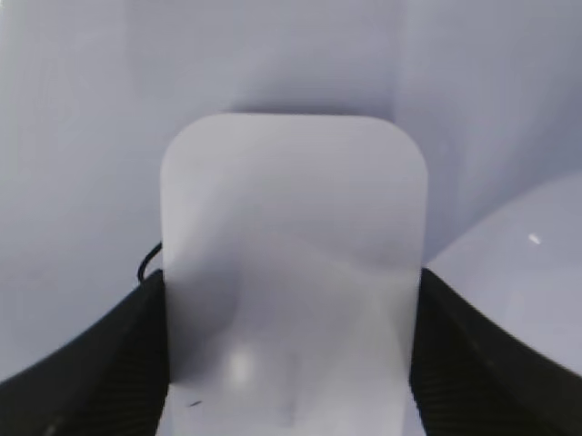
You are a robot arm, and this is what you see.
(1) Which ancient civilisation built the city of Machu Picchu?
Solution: The Inca
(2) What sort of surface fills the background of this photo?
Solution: A plain, pale surface
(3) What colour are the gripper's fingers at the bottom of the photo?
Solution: Black
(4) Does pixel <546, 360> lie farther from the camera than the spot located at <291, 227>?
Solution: No
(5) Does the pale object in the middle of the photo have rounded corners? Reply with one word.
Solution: Yes
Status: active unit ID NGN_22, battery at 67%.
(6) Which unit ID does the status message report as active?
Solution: NGN_22
